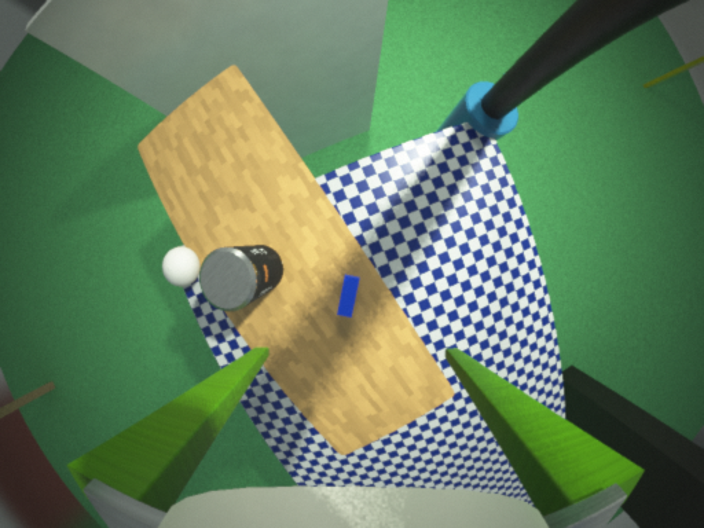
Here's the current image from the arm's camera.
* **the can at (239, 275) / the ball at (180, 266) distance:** 0.14 m
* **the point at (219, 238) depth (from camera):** 0.39 m
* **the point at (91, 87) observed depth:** 1.21 m
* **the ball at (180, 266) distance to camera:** 0.34 m
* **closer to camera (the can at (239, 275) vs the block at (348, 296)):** The can
